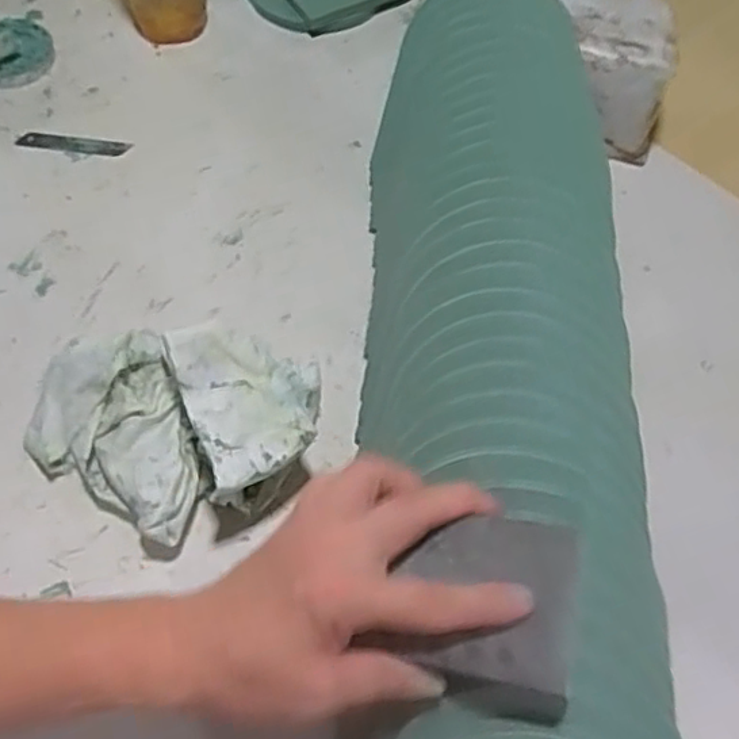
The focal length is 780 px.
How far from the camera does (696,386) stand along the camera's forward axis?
585mm

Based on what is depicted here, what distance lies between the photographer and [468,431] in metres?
0.421

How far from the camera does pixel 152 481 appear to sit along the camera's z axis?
0.489 meters

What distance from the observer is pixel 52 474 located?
524 millimetres

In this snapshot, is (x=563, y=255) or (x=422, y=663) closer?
(x=422, y=663)

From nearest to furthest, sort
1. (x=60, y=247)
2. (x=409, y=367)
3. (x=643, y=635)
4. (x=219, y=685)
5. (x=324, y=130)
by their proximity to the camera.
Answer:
1. (x=219, y=685)
2. (x=643, y=635)
3. (x=409, y=367)
4. (x=60, y=247)
5. (x=324, y=130)

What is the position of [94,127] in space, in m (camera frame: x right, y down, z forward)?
(-0.253, -0.222, 0.700)

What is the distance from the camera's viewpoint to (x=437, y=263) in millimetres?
488

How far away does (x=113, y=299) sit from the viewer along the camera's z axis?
2.001 ft

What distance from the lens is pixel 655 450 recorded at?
0.555m

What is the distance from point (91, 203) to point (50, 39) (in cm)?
20.4

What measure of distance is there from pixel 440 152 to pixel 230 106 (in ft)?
0.886

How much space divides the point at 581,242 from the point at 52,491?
0.387 meters

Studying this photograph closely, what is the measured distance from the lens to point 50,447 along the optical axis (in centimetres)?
51.8

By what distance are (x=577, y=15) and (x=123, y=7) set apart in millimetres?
457

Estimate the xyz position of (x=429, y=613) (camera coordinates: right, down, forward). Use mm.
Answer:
(25, 101, 328)

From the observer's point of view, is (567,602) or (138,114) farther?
(138,114)

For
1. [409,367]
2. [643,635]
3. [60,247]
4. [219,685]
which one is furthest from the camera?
[60,247]

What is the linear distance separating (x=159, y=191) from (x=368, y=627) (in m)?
0.469

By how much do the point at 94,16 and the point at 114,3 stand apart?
0.027 m

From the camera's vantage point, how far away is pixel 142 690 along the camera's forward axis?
32.5cm

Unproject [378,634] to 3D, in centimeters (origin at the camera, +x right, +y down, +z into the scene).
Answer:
(0.3, 11.3, 33.8)
